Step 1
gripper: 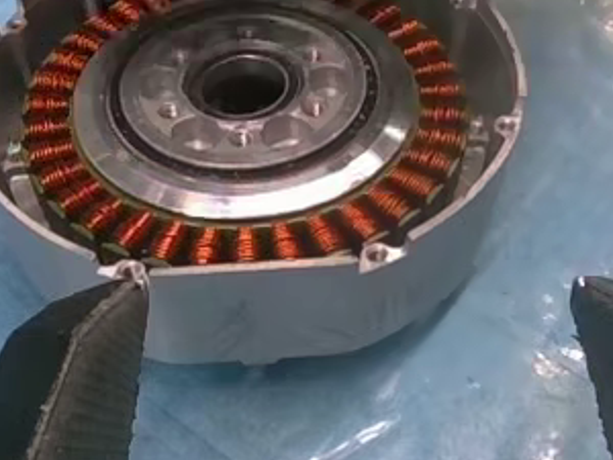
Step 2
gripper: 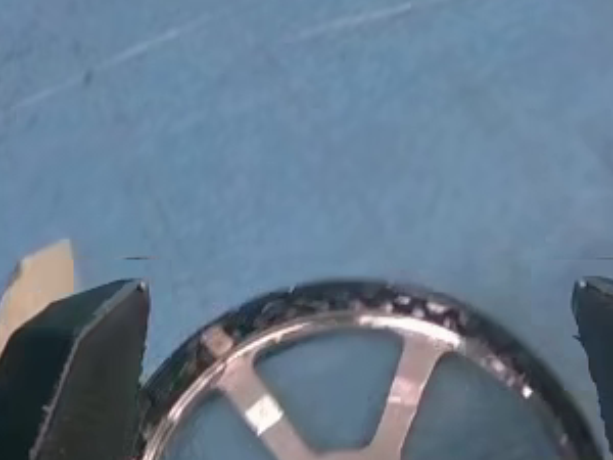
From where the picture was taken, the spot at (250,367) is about 168 millimetres away.
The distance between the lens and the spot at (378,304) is 169 millimetres.
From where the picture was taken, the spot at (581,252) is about 181 millimetres away.
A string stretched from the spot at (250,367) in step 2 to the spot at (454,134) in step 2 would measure 79 millimetres.
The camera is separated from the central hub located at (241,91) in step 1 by 145 millimetres.
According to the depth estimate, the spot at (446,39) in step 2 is 218 millimetres from the camera.
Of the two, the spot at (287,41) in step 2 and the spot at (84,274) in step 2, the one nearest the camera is the spot at (84,274) in step 2.
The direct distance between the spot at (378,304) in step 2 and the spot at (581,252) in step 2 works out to 48 millimetres.
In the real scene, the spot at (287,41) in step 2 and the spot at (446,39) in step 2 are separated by 44 millimetres, point to point.
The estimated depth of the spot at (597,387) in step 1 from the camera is 99 millimetres.
